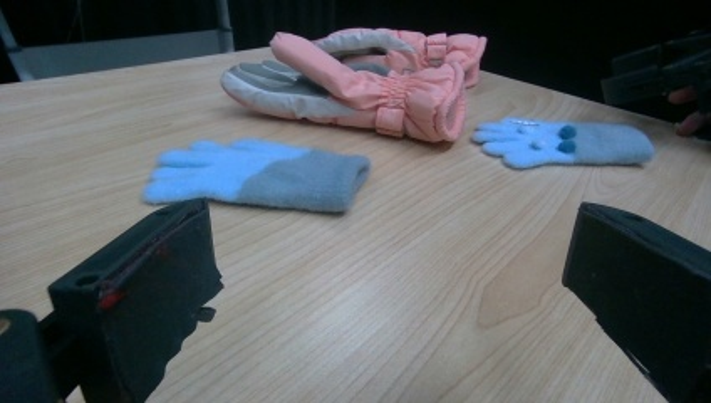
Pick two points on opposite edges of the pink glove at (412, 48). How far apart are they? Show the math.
Real span ≈ 16.7 cm
Edge pixels: (331, 33), (479, 62)
Span in the image = √((479 − 331)² + (62 − 33)²) = 151 px
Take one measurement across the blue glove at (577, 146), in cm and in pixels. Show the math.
Real span ≈ 13.3 cm
Edge pixels: (475, 141), (652, 151)
Span in the image = √((652 − 475)² + (151 − 141)²) = 177 px
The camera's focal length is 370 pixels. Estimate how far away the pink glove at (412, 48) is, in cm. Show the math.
Distance = focal length × real span ÷ span in the image = 370 × 16.7 ÷ 151 = 40.9 cm
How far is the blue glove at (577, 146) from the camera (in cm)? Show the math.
Distance = focal length × real span ÷ span in the image = 370 × 13.3 ÷ 177 = 27.8 cm
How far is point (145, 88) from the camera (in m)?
0.374
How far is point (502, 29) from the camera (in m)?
0.549
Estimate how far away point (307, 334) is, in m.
0.148
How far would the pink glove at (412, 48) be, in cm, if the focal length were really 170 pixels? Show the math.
Distance = focal length × real span ÷ span in the image = 170 × 16.7 ÷ 151 = 18.8 cm
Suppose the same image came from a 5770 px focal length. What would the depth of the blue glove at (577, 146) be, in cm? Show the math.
Distance = focal length × real span ÷ span in the image = 5770 × 13.3 ÷ 177 = 433.6 cm
